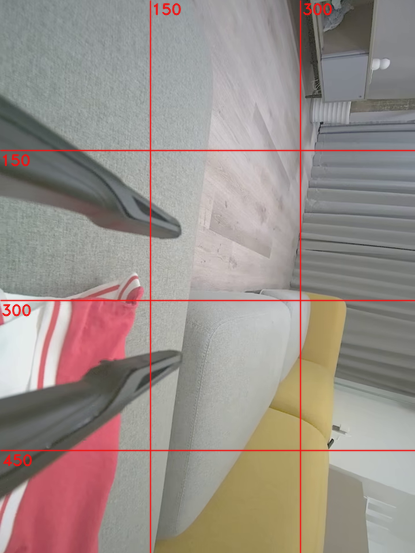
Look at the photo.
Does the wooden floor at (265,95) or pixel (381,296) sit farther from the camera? pixel (381,296)
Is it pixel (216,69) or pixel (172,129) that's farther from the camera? pixel (216,69)
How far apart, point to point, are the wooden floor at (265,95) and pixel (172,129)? around 1.61 m
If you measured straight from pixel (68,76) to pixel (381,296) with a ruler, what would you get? around 3.63 m
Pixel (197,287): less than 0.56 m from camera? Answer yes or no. no
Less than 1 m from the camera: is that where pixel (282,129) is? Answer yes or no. no
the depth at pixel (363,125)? around 3.30 m
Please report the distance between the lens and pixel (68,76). around 0.18 m
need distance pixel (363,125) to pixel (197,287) around 3.27 m
